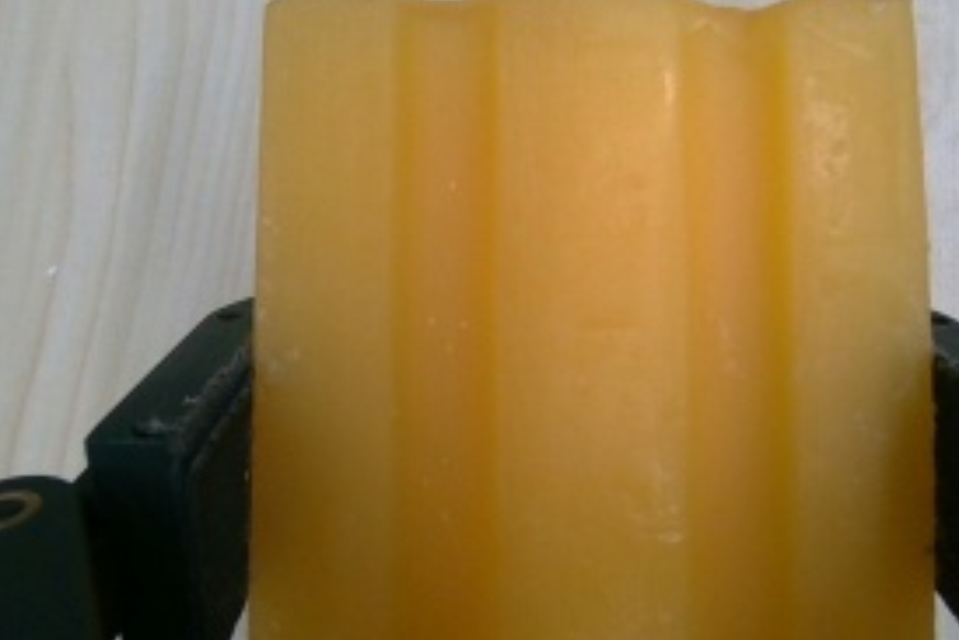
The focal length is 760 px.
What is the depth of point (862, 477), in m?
0.073
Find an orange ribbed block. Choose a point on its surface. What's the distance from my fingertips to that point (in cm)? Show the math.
Where the fingertips would meet: at (569, 341), depth: about 11.4 cm
Orange ribbed block: at (586, 358), depth: about 7.2 cm
Forward = object depth - fingertip depth = 7.2 - 11.4 = -4.2 cm
Right of the fingertips: about -0.2 cm
Down from the fingertips: about -0.1 cm
Total distance = sqrt(forward^2 + right^2 + down^2) = sqrt((-4.2)^2 + (-0.2)^2 + (-0.1)^2) = 4.2 cm
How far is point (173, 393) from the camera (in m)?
0.071
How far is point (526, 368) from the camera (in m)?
0.073
